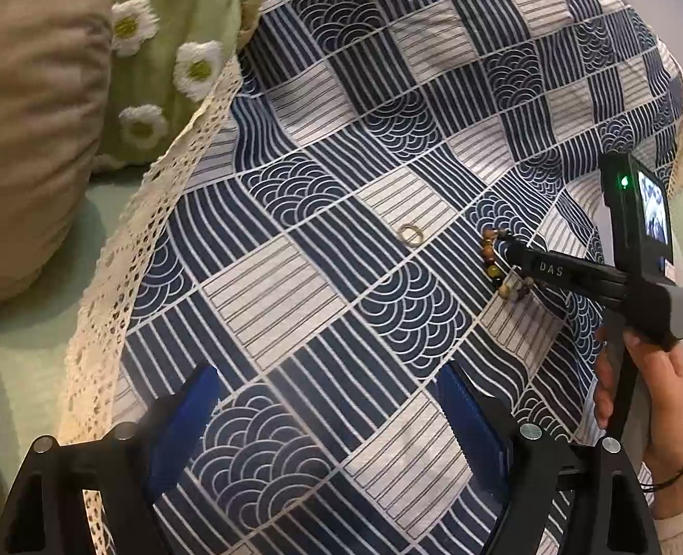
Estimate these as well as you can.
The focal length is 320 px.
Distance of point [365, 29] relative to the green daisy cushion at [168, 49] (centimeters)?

18.4 cm.

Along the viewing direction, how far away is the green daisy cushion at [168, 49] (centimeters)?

15.4 cm.

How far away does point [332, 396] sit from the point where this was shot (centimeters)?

18.8 cm.

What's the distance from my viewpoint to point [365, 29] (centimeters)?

24.0 cm.

